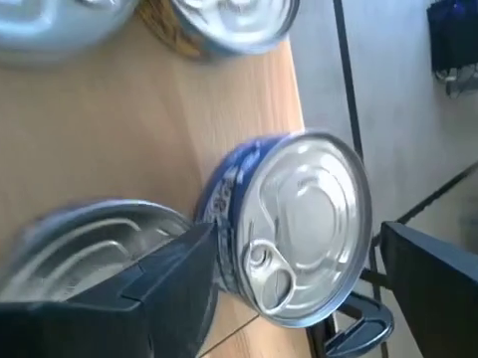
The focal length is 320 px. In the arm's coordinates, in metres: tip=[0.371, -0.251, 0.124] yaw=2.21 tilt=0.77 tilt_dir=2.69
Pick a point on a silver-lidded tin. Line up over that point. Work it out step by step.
Silver-lidded tin: pixel (287, 202)
Where the gripper would land: (255, 224)
Error right in the picture ≈ 0.017 m
Error up in the picture ≈ 0.009 m
Picture right, in the arm's axes = (cos(yaw), sin(yaw)) = (cos(2.21), sin(2.21)) = (-0.597, 0.803)
Picture up, in the arm's axes = (-sin(yaw), cos(yaw)) = (-0.803, -0.597)
Move = error right × picture right + error up × picture up = 0.017 × (-0.597, 0.803) + 0.009 × (-0.803, -0.597) = (-0.017, 0.008) m
Goal = tip + move = (0.371, -0.251) + (-0.017, 0.008) = (0.354, -0.243) m
Length of the move = √((-0.017)² + 0.008²) = 0.019 m
Lined up before moving (within 0.02 m)? 0.019 < 0.02, so yes
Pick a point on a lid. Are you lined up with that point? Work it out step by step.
Lid: pixel (90, 240)
Where the gripper would land: (255, 224)
Error right in the picture ≈ -0.048 m
Error up in the picture ≈ -0.009 m
Picture right, in the arm's axes = (cos(yaw), sin(yaw)) = (cos(2.21), sin(2.21)) = (-0.597, 0.803)
Picture up, in the arm's axes = (-sin(yaw), cos(yaw)) = (-0.803, -0.597)
Move = error right × picture right + error up × picture up = -0.048 × (-0.597, 0.803) + (-0.009) × (-0.803, -0.597) = (0.036, -0.033) m
Goal = tip + move = (0.371, -0.251) + (0.036, -0.033) = (0.407, -0.284) m
Length of the move = √(0.036² + (-0.033)²) = 0.049 m
Lined up (within 0.02 m)? 0.049 ≥ 0.02, so no
